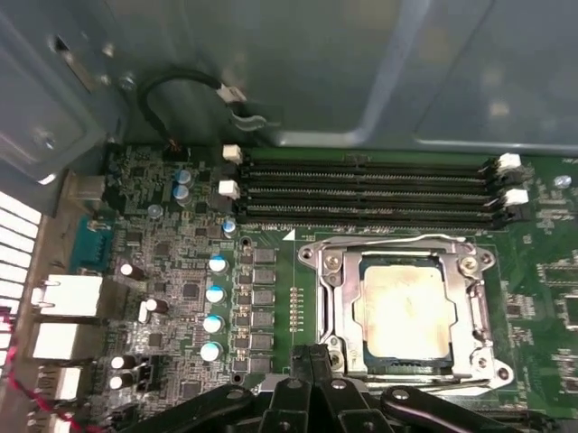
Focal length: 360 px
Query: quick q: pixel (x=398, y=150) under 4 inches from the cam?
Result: no
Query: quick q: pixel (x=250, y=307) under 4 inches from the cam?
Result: no
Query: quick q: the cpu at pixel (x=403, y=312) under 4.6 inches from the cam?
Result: no
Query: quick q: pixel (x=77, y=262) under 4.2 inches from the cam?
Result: no
